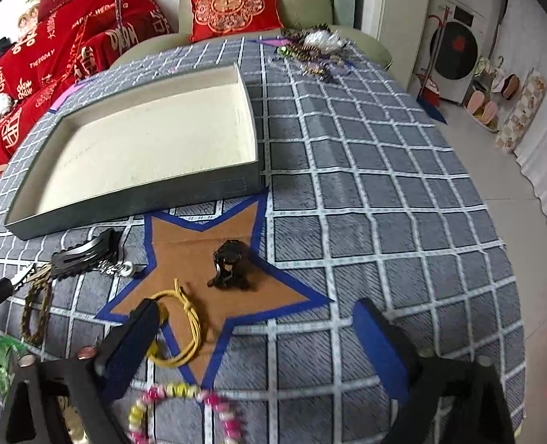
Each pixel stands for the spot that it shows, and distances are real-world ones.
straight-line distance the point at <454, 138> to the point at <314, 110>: 148.9 centimeters
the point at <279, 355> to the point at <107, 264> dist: 14.5 centimeters
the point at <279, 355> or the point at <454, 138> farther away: the point at <454, 138>
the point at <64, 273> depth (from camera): 14.9 centimeters
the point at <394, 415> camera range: 10.5 centimeters
